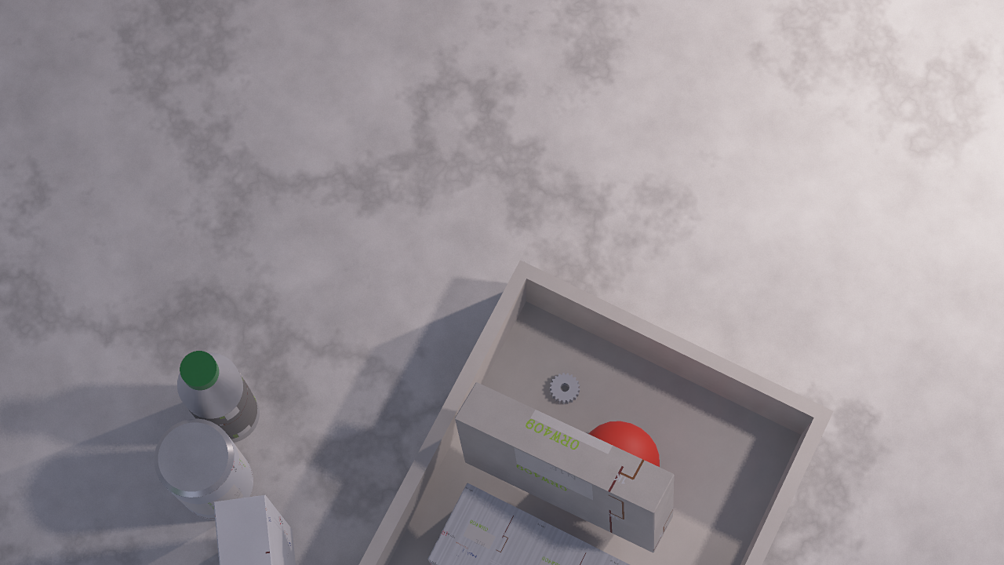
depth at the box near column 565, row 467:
1.4 metres
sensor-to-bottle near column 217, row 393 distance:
1.5 metres
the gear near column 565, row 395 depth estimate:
1.6 metres
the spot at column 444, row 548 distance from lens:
1.5 metres
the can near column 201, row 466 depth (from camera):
1.5 metres
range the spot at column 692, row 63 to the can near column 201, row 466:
0.6 metres
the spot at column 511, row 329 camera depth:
1.6 metres
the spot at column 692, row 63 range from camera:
1.7 metres
